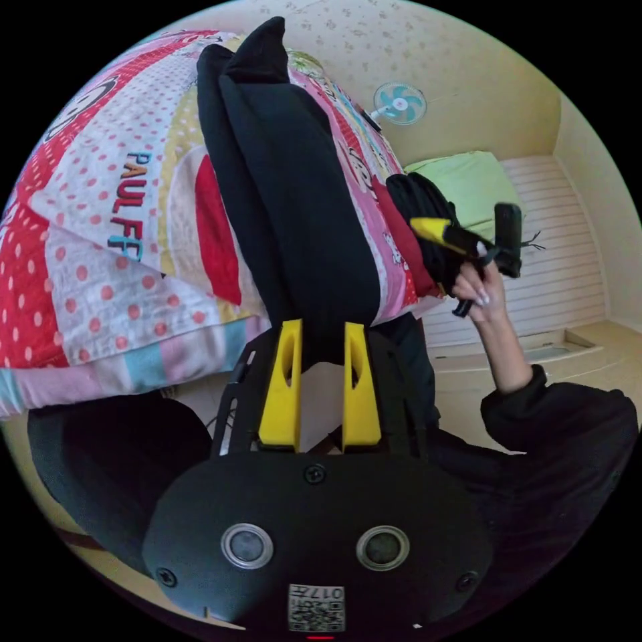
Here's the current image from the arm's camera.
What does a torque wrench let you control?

It lets you control how much torque you apply when tightening a fastener.

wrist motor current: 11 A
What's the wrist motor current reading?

The wrist motor current is 11 A.

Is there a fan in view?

Yes, there's a fan with pale blue blades in the background.

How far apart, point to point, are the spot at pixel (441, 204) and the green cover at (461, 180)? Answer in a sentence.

A straight line from the spot at pixel (441, 204) to the green cover at (461, 180) would be 166 cm long.

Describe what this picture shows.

A fisheye view from a gripper with yellow jaws shows dark clothing lying on a colorful printed bed cover, with a person's hand holding another yellow-and-black device on the right.

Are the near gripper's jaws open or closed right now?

The near gripper is open, with a gap between its jaws.

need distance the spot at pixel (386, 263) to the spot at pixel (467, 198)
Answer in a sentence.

Taking depth into account, the spot at pixel (386, 263) and the spot at pixel (467, 198) are 183 cm apart.

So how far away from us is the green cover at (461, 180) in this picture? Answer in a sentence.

From the lens, the green cover at (461, 180) is about 117 cm away.

